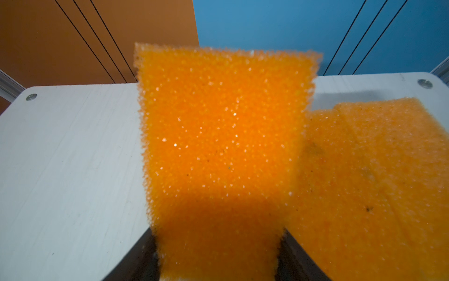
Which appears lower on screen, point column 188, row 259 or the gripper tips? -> Point column 188, row 259.
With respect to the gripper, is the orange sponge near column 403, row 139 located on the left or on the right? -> Right.
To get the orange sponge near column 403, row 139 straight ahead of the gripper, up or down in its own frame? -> Up.
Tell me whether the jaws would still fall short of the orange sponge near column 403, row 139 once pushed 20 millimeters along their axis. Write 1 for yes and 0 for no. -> 1
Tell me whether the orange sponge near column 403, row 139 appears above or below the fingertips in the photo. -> Above.
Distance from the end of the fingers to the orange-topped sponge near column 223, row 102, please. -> Approx. 2.8 inches.
